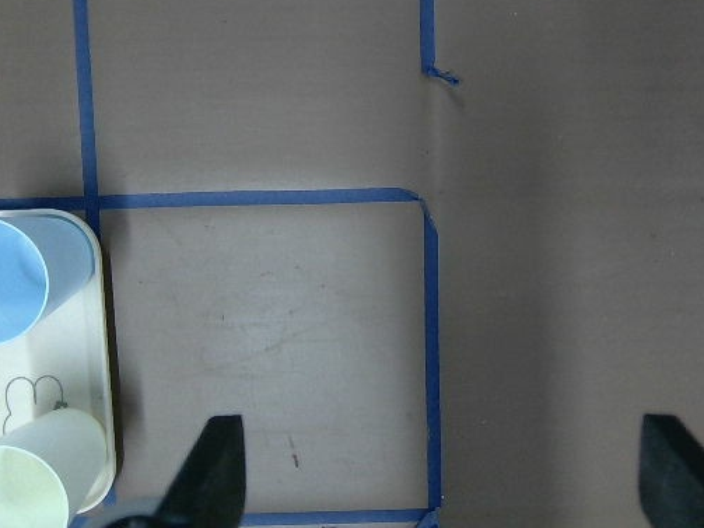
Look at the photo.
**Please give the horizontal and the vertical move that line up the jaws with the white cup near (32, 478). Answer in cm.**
Correction is 28.3 cm to the left and 18.6 cm down.

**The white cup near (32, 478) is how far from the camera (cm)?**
47.6 cm from the camera.

